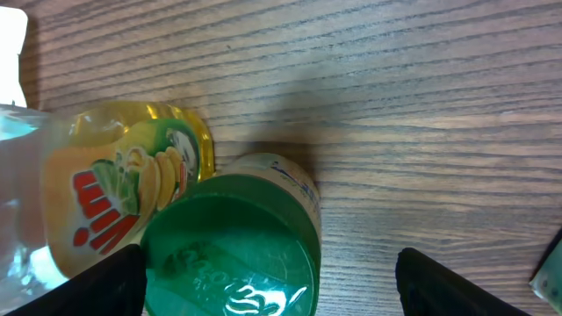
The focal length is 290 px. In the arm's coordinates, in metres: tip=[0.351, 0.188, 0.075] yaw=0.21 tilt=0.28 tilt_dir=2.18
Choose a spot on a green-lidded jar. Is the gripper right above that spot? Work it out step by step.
Green-lidded jar: at (231, 241)
Where the gripper would land: (277, 261)
Error right in the image ≈ -0.016 m
Error up in the image ≈ 0.006 m
Image right, in the arm's axes = (cos(yaw), sin(yaw)) = (cos(0.21), sin(0.21)) = (0.978, 0.208)
Image up, in the arm's axes = (-sin(yaw), cos(yaw)) = (-0.208, 0.978)
Move = error right * image right + error up * image up = -0.016 * (0.978, 0.208) + 0.006 * (-0.208, 0.978) = (-0.017, 0.003) m
New position = tip + move = (0.351, 0.188) + (-0.017, 0.003) = (0.334, 0.191) m
Distance to move = sqrt((-0.017)^2 + 0.003^2) = 0.017 m
Lined up (within 0.02 m)? 0.017 < 0.02, so yes
